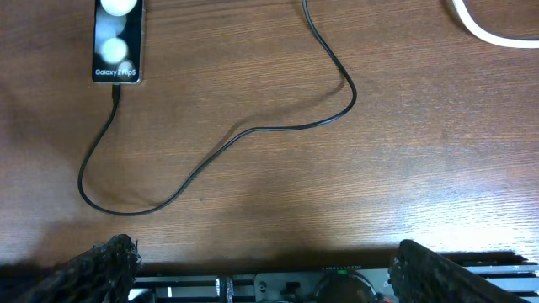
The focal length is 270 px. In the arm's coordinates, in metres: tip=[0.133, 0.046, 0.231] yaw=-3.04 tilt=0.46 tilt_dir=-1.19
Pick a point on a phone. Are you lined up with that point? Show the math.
Phone: pixel (119, 25)
Spot straight below the gripper: (294, 182)
Offset right in the image ~ -0.235 m
Offset up in the image ~ 0.205 m
Image right, in the arm's axes = (cos(yaw), sin(yaw)) = (cos(-3.04), sin(-3.04)) = (-0.995, -0.101)
Image up, in the arm's axes = (-sin(yaw), cos(yaw)) = (0.101, -0.995)
Move = offset right * image right + offset up * image up = -0.235 * (-0.995, -0.101) + 0.205 * (0.101, -0.995) = (0.255, -0.180) m
Goal = tip + move = (0.133, 0.046) + (0.255, -0.180) = (0.388, -0.134) m
Length of the move = sqrt(0.255**2 + (-0.180)**2) = 0.312 m
Lined up (within 0.02 m)? 0.312 >= 0.02, so no
